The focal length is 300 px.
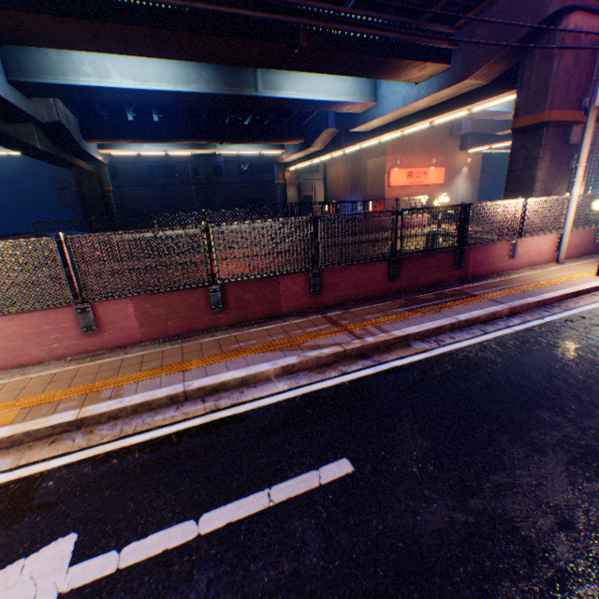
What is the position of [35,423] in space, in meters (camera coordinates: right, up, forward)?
(-3.52, -1.65, 3.99)

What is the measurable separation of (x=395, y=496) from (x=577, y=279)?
9.41m

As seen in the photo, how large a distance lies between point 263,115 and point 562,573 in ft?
95.5

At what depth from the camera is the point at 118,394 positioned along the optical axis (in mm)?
4512

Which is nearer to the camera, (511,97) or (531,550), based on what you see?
(531,550)

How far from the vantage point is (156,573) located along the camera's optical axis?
245cm

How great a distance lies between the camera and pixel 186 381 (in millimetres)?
4746

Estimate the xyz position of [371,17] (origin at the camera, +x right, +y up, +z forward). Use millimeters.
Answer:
(2648, 10438, 11078)

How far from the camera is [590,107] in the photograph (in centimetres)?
882

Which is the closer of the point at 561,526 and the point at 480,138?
the point at 561,526

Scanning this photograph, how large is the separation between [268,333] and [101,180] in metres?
34.6

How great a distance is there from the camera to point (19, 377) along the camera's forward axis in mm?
5156

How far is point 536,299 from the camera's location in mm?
7254

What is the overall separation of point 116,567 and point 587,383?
622 cm

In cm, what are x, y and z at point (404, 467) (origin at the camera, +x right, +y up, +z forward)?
(115, -183, 327)

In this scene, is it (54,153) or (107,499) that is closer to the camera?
(107,499)

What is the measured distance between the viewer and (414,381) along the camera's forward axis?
15.6 feet

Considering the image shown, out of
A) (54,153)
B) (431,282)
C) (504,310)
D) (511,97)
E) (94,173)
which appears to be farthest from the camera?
(94,173)

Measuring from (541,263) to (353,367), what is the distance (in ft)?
30.4

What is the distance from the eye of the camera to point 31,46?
969cm

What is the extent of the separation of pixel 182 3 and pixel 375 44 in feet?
23.4

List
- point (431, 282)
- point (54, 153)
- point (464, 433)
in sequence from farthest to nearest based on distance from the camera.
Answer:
point (54, 153) > point (431, 282) > point (464, 433)

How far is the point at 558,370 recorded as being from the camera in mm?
4820
